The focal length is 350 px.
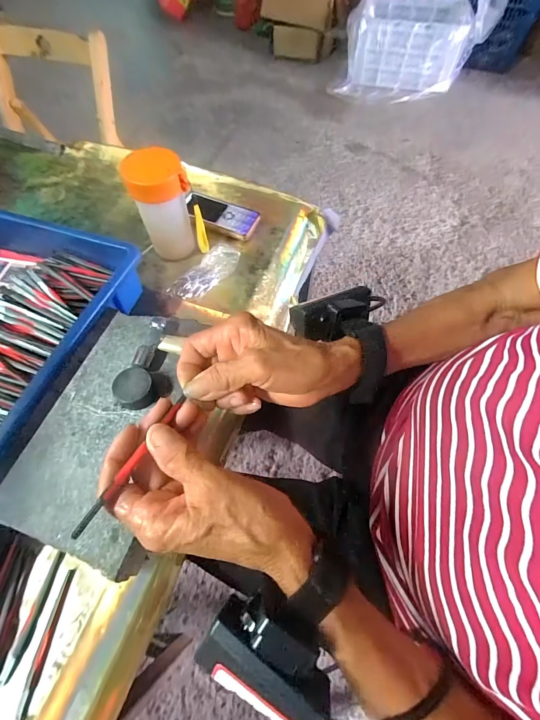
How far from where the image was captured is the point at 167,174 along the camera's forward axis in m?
0.403

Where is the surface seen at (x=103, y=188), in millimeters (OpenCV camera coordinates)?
(-280, -288, 586)

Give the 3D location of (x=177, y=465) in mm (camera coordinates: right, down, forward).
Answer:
(-54, 61, 202)

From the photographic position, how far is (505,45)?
1728mm

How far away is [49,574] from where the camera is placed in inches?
12.73

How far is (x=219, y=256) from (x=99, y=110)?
2.564 feet

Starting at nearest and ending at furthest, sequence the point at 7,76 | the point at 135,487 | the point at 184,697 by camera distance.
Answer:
the point at 135,487
the point at 184,697
the point at 7,76

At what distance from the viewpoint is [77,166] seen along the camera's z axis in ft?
1.989

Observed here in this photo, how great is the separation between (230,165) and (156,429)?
156.4cm

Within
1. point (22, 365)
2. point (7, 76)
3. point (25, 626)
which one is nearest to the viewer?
point (25, 626)

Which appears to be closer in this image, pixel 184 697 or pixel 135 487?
pixel 135 487

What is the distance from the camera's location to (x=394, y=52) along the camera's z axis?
165.7 centimetres

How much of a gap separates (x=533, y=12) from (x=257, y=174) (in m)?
1.562

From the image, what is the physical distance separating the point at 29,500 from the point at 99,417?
0.087 m

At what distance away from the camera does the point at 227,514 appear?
0.185 metres

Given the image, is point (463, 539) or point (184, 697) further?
point (184, 697)

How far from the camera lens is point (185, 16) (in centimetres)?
209.8

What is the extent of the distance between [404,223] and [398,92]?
94.0 centimetres

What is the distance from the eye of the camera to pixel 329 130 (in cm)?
163.8

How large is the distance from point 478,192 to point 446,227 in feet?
0.882

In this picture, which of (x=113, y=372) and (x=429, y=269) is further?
(x=429, y=269)

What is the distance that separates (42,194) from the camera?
57.8 centimetres

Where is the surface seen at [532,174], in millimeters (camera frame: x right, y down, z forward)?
(1091, -772, 1449)
